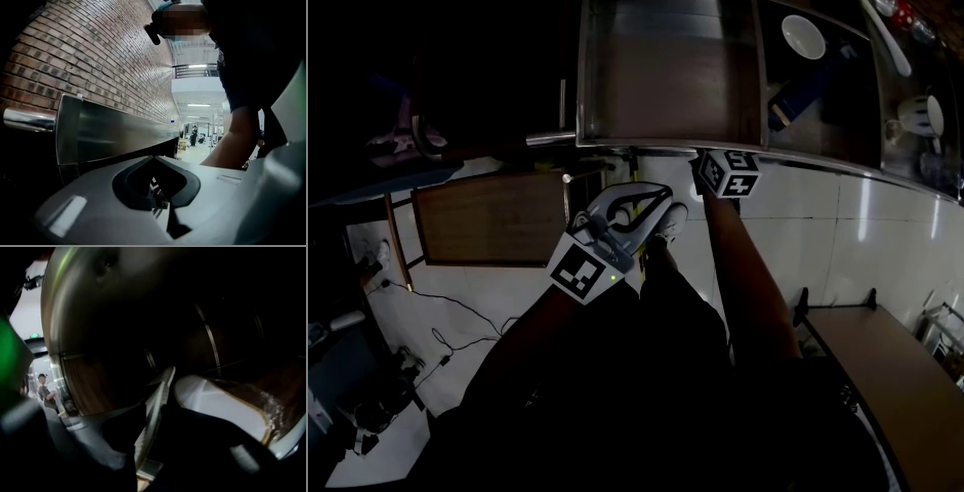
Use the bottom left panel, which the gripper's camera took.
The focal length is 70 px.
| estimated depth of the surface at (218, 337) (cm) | 27.7 |
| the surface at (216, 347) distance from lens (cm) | 29.3 |
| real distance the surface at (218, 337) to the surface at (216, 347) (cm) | 5.5 |
